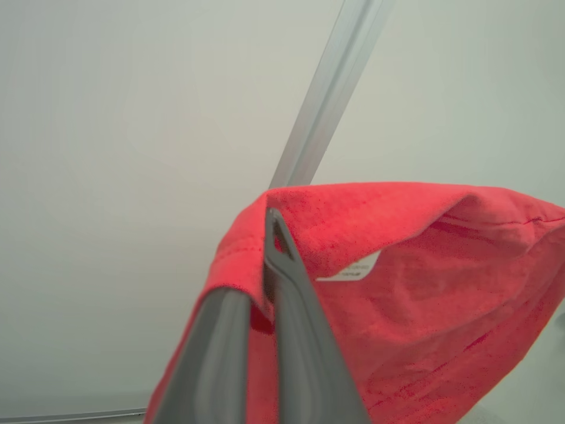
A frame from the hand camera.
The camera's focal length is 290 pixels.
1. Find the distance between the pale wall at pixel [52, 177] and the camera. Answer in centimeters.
30.9 cm.
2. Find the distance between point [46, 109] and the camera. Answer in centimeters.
27.9 cm.
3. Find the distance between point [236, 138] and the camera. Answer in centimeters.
38.1 cm.
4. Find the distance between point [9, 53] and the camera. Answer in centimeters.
24.6 cm.
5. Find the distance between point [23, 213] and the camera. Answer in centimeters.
31.2 cm.
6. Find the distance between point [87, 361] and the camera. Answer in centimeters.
43.8 cm.
